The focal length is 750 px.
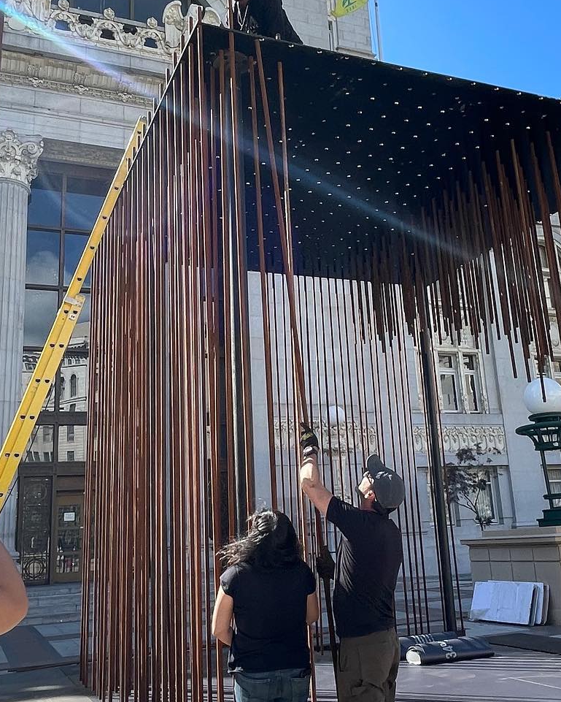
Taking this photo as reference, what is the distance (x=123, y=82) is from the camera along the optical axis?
74.5 feet

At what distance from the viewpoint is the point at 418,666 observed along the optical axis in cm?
893

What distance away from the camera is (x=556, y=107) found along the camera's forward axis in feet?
23.7

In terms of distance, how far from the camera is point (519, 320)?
868cm

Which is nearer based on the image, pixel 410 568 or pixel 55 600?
pixel 410 568

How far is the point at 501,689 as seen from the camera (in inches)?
294

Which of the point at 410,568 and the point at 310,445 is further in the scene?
the point at 410,568

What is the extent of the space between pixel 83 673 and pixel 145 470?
400cm

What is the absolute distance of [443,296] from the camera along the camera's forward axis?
1019 cm

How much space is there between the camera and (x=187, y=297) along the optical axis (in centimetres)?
589

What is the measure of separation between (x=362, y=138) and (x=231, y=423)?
3400mm

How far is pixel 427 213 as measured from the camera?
9.40 m

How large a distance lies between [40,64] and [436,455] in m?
17.2

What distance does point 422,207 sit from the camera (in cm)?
933

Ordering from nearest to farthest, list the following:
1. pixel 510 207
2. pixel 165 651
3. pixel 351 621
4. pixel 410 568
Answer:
pixel 351 621 < pixel 165 651 < pixel 510 207 < pixel 410 568

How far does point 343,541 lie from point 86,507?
17.5 feet

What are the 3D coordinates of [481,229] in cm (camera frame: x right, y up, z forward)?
(238, 144, 874)

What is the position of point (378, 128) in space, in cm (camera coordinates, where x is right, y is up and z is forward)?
(98, 222, 739)

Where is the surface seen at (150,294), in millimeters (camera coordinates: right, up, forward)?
(-1180, 527, 6900)

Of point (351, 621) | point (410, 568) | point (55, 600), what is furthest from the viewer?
point (55, 600)

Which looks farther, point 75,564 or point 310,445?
point 75,564

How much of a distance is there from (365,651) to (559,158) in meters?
6.16

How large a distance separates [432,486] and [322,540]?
7335 mm
